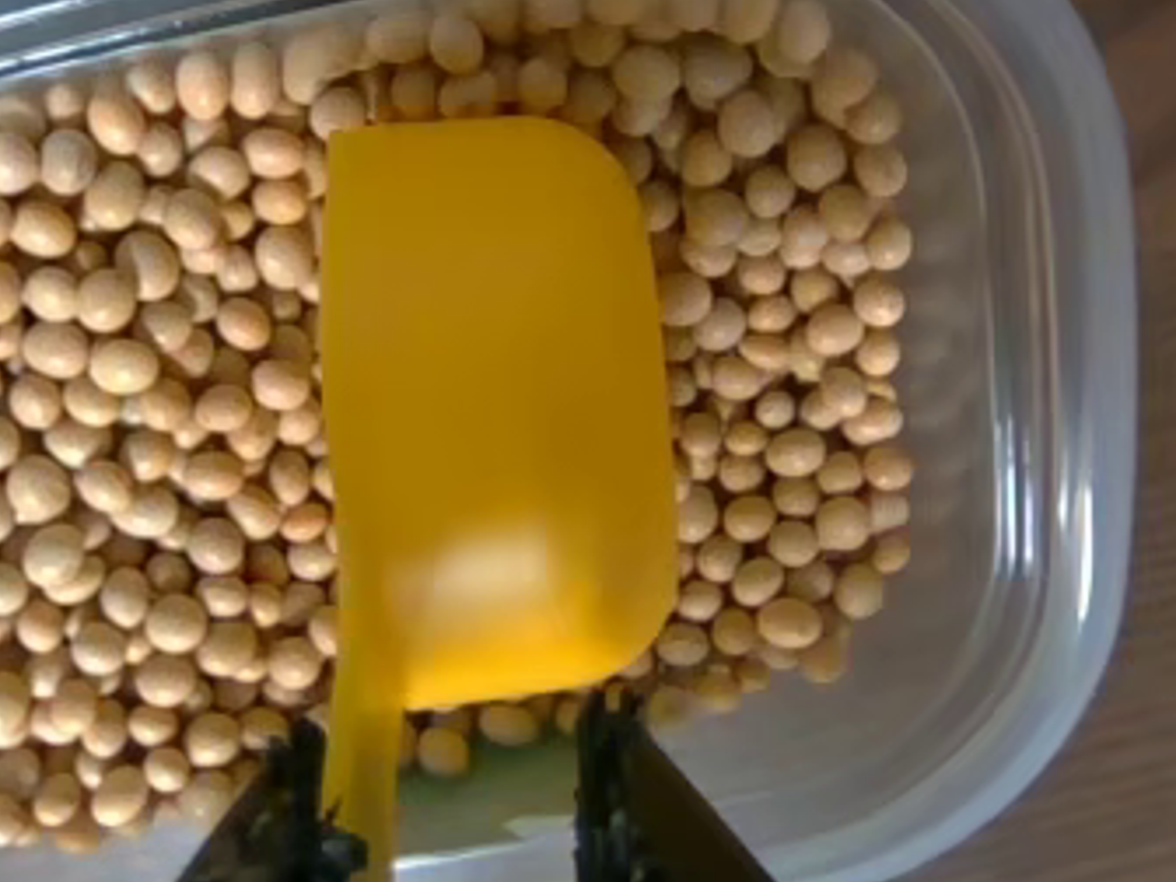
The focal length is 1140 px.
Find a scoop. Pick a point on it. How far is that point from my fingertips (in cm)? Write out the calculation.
Where the fingertips would meet: at (420, 838), depth: about 9.5 cm
Scoop: at (491, 299), depth: about 10.4 cm
Ahead = object depth - fingertip depth = 10.4 - 9.5 = 0.9 cm
Right of the fingertips: about 0.6 cm
Down from the fingertips: about -4.6 cm
Total distance = sqrt(ahead^2 + right^2 + down^2) = sqrt(0.9^2 + 0.6^2 + (-4.6)^2) = 4.7 cm
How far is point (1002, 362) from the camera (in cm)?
11.7
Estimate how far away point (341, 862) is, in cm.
7.8
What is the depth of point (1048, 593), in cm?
12.1
